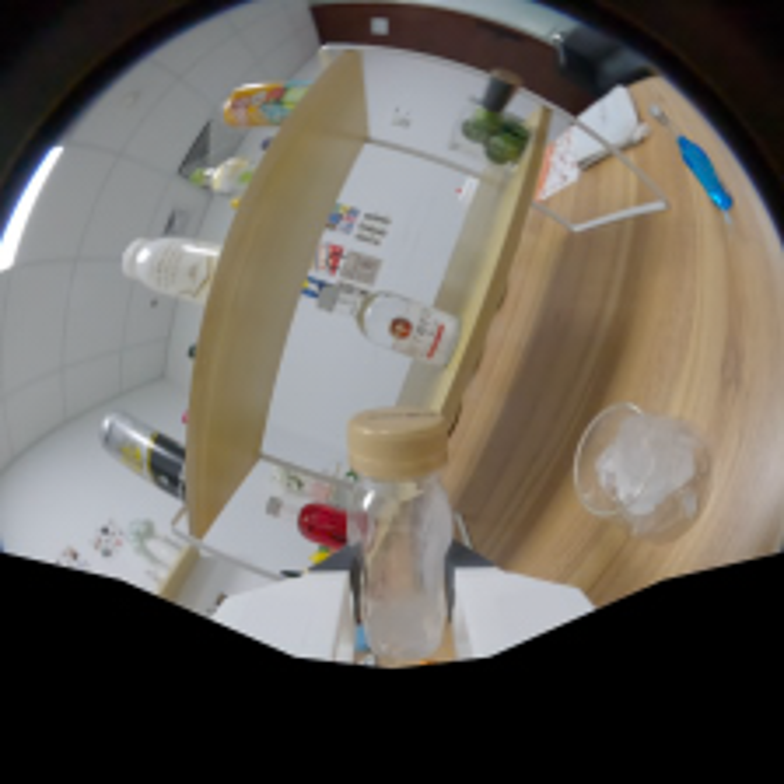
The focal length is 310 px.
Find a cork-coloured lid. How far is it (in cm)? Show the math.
Location: (386, 446)
Opposite edges: (348, 442), (446, 442)
Apparent size = 446 - 348 = 98 px
Actual size ≈ 3.1 cm
Depth = focal length × actual size / apparent size = 310 × 3.1 / 98 = 9.8 cm
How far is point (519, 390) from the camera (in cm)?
40.7
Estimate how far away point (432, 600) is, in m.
0.106
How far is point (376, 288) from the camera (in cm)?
192.7
